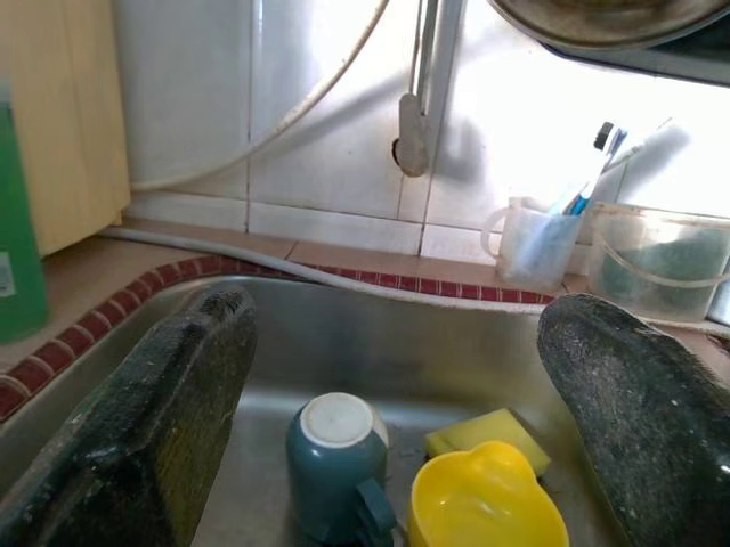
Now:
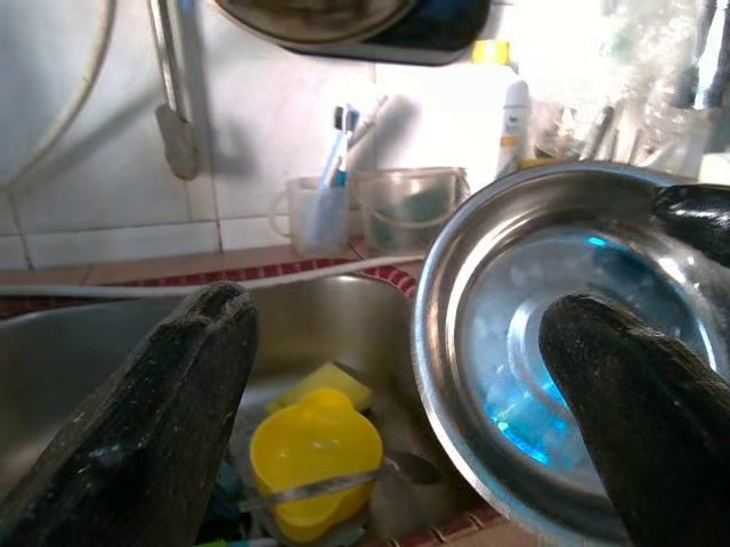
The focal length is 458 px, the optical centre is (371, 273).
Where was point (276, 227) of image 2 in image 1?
[487, 245]
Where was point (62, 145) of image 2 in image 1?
[303, 122]
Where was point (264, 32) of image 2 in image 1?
[533, 28]
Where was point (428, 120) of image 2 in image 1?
[702, 155]
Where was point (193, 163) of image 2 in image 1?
[421, 160]
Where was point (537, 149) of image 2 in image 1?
out of view
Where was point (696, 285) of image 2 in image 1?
out of view
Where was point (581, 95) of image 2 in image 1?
out of view
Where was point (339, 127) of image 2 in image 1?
[600, 146]
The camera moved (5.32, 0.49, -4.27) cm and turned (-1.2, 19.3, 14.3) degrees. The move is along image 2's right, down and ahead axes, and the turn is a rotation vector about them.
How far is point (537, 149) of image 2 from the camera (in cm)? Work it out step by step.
In image 1: out of view, so can't triangulate
Depth by eye ~ 60.7 cm
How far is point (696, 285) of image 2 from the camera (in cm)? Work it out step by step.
In image 1: out of view, so can't triangulate
Depth by eye ~ 16.8 cm
